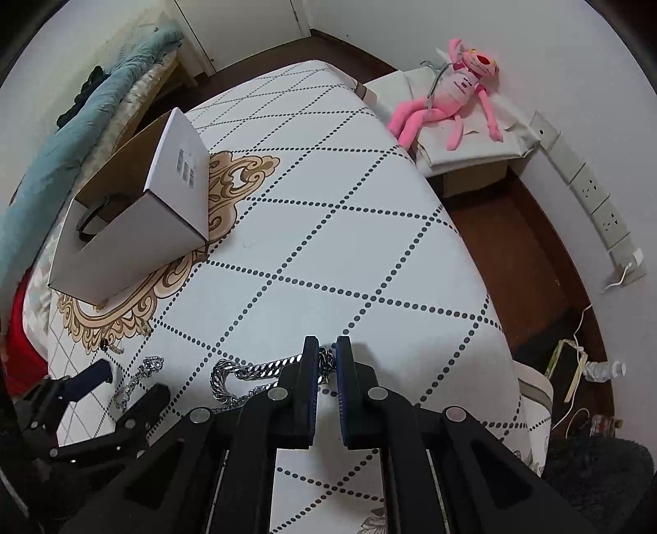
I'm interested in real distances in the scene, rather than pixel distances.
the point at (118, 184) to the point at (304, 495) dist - 13 inches
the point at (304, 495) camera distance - 4 inches
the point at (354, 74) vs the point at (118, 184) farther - the point at (354, 74)
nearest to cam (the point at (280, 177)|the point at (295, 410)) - the point at (295, 410)
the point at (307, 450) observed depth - 5 inches
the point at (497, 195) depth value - 23 inches
